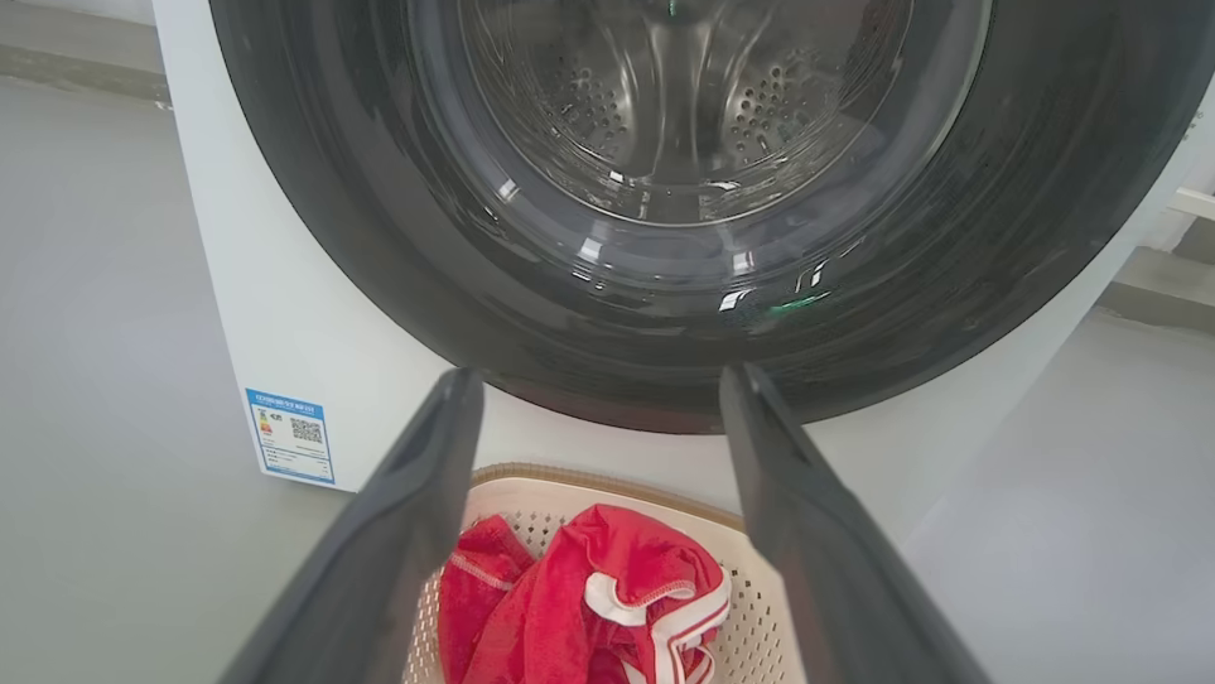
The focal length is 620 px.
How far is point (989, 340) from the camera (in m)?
0.358
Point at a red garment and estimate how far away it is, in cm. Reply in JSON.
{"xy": [575, 629], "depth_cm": 39.3}
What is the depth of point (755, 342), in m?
0.388
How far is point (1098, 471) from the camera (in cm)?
83.0
